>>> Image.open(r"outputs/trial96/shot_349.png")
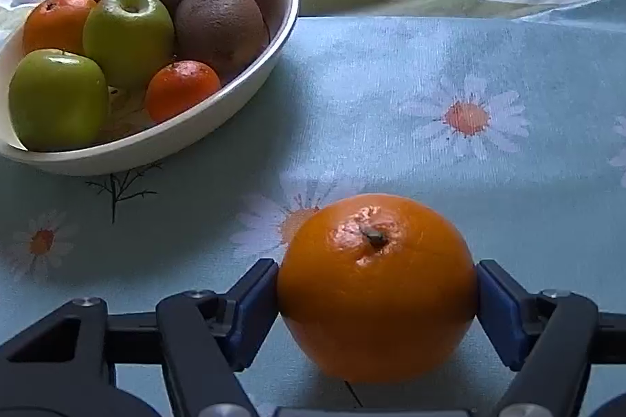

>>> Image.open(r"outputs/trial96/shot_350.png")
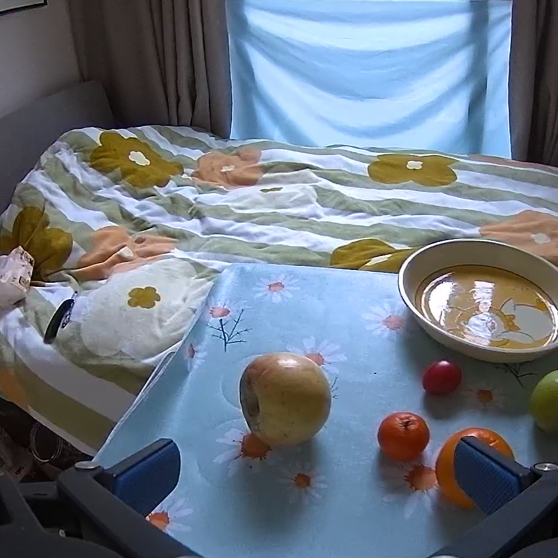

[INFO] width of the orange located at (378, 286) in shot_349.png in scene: 5 cm
